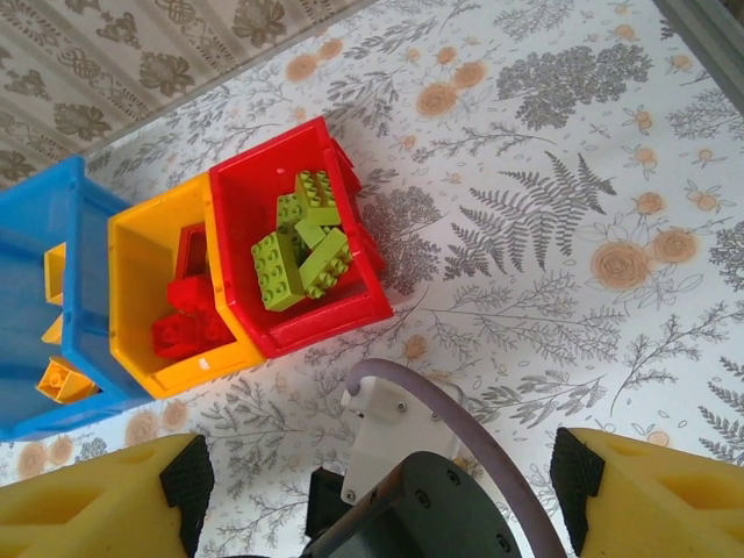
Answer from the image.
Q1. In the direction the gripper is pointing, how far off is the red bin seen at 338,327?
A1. ~25.8cm

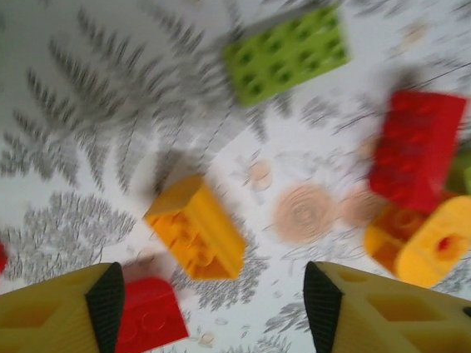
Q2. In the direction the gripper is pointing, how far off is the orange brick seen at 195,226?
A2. ~5.1cm

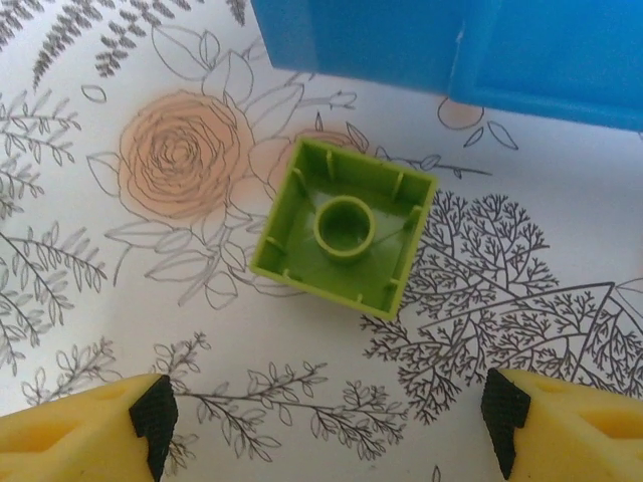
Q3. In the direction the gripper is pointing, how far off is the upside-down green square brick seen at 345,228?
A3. ~2.1cm

